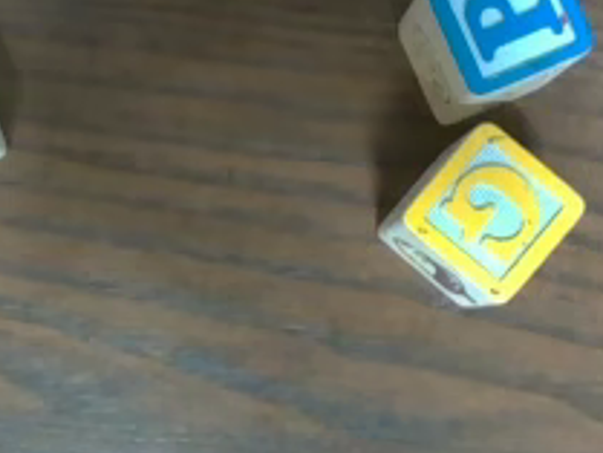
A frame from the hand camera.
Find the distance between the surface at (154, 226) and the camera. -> about 9.4 inches
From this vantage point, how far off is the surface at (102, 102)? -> about 9.5 inches
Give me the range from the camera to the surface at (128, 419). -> about 9.2 inches
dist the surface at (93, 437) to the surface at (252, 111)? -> about 3.7 inches
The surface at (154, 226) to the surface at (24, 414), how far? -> about 2.3 inches
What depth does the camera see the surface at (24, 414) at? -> about 9.0 inches
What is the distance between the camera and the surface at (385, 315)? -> about 9.6 inches
